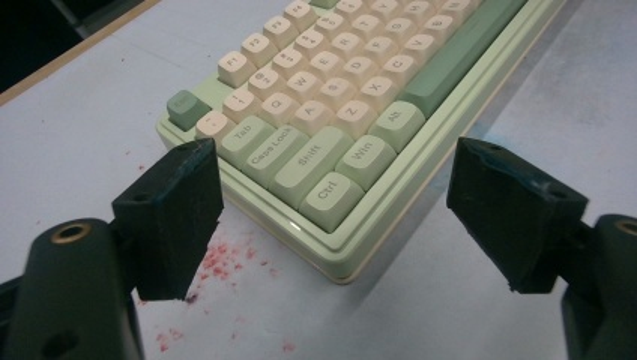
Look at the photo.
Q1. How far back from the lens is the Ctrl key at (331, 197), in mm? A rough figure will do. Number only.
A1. 129

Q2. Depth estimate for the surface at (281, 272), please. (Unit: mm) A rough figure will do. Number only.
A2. 146

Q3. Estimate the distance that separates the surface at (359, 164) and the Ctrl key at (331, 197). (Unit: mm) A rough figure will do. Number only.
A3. 19

